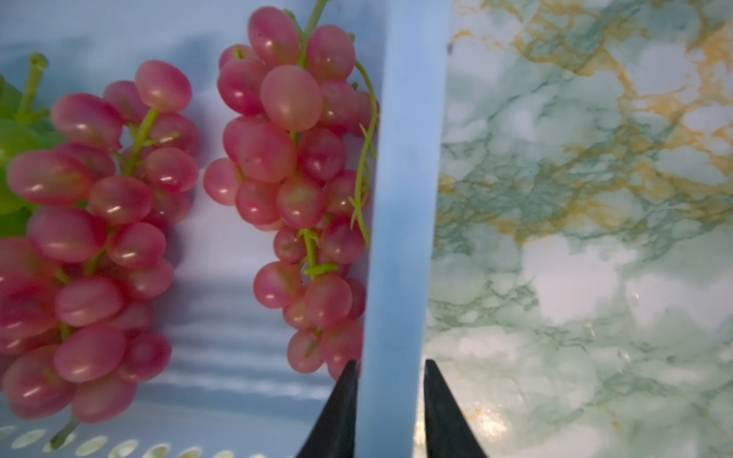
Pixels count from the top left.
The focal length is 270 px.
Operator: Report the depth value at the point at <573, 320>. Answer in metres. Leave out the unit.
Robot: 0.123
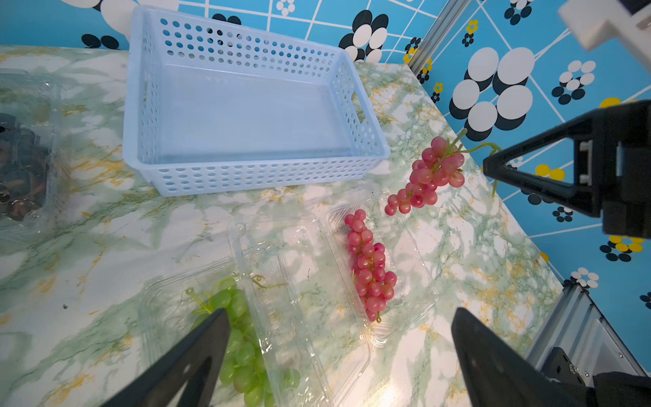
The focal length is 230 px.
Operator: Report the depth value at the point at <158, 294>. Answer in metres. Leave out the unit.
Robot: 0.252
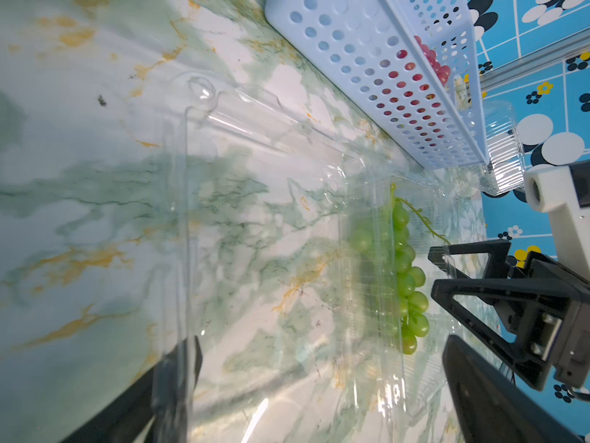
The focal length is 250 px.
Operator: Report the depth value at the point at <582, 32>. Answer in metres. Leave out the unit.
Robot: 0.510
